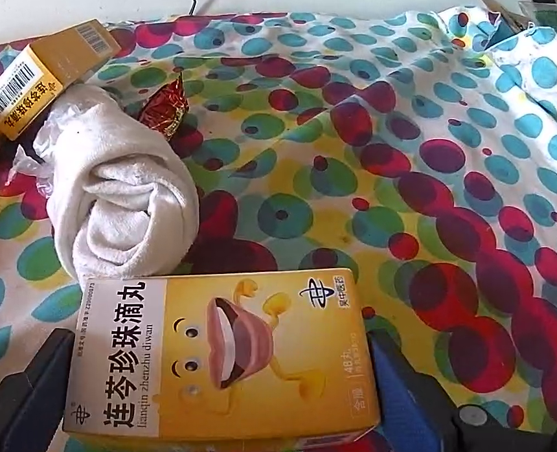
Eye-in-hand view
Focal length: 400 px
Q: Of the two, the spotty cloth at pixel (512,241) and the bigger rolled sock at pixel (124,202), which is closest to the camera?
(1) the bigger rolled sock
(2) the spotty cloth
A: 1
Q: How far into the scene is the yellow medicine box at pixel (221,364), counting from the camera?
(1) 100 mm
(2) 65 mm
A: 1
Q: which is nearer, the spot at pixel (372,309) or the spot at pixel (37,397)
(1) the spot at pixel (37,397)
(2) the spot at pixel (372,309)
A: 1
